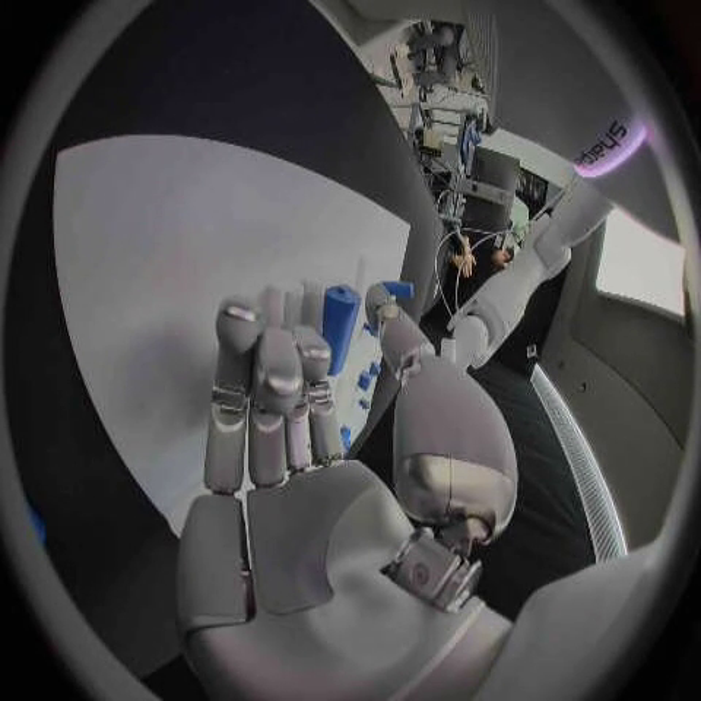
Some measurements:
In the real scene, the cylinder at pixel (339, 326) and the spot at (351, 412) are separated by 8.6 inches, point to point.
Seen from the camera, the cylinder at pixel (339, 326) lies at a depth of 6.4 inches.
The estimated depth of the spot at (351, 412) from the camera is 13.8 inches.
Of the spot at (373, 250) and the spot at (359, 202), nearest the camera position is the spot at (359, 202).
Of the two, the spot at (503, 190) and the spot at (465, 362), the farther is the spot at (503, 190).
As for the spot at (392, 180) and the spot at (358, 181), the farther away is the spot at (392, 180).
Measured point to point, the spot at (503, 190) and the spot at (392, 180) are 46.9 inches apart.
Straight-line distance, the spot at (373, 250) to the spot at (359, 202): 2.2 inches.
